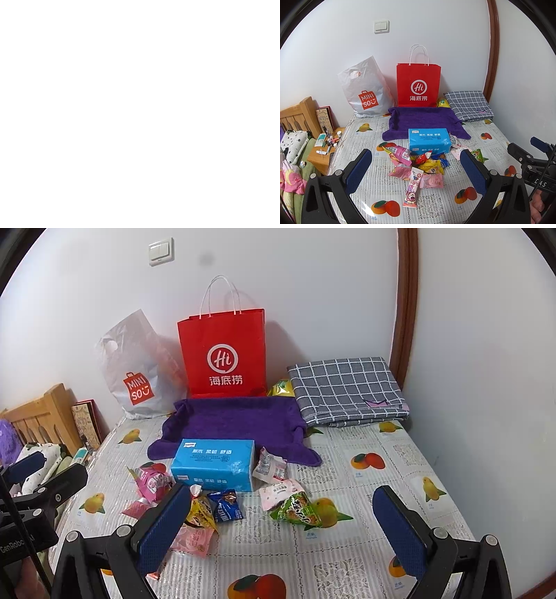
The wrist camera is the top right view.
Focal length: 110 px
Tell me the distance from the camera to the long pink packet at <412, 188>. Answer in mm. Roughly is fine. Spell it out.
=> Two hundred fifty millimetres
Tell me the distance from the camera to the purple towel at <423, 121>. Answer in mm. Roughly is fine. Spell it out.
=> Five hundred fifty-three millimetres
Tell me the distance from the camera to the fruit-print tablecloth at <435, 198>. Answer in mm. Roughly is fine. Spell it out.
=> Two hundred forty-six millimetres
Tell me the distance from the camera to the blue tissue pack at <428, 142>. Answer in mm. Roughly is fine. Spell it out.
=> Three hundred sixty-one millimetres
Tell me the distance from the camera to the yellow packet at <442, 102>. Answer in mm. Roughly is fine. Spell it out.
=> Six hundred thirty-six millimetres
